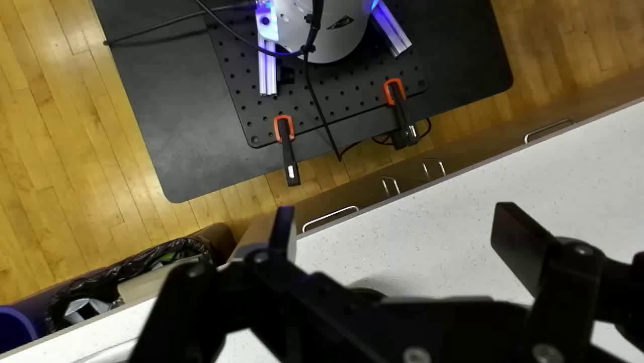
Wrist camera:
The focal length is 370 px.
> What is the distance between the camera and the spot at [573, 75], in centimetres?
137.8 centimetres
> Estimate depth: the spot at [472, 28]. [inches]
23.3 inches
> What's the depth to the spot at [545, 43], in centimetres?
135.7 centimetres
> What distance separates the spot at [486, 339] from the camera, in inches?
3.4 inches
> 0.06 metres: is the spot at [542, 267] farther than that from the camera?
yes
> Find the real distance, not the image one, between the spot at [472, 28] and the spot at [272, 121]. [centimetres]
35.2 centimetres
